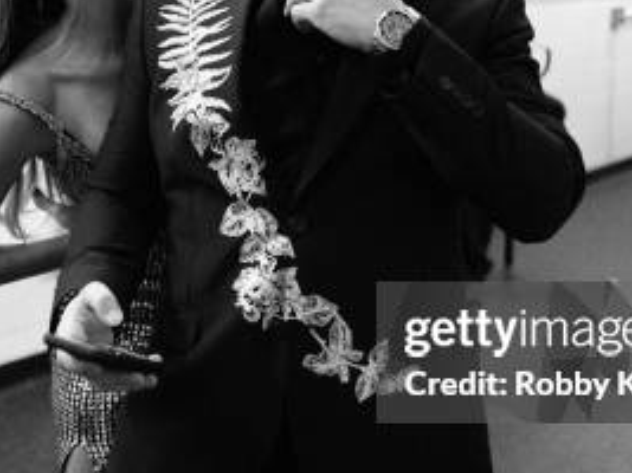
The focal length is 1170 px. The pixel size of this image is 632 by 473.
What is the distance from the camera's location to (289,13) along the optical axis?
1.15m

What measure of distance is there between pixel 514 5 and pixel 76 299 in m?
0.57

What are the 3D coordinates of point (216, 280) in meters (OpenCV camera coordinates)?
(-0.11, 0.05, 1.27)

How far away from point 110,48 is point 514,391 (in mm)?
2789

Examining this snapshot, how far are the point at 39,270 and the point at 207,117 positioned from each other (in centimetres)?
62

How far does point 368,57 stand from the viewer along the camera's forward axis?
3.72ft

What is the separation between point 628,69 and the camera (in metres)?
8.60

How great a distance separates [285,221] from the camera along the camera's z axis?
1241mm

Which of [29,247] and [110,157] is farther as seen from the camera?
[29,247]

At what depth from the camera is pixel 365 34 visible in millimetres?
1104

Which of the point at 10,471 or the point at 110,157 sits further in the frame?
the point at 10,471

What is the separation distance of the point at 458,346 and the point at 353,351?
0.15m

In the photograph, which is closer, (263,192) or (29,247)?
(263,192)

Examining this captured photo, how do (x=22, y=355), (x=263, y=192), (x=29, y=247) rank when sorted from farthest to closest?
(x=22, y=355), (x=29, y=247), (x=263, y=192)

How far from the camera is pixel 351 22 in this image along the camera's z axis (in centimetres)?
111

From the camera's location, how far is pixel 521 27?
1279 mm

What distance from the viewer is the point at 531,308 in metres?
4.76

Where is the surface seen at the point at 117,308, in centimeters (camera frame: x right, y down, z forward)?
(-22, 8, 126)

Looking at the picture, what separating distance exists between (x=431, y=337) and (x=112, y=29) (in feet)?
2.43

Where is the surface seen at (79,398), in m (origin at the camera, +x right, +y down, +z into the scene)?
(-0.35, 0.24, 1.73)

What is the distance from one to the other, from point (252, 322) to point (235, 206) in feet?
0.41

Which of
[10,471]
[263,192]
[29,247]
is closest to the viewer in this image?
[263,192]

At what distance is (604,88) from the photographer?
8214 mm
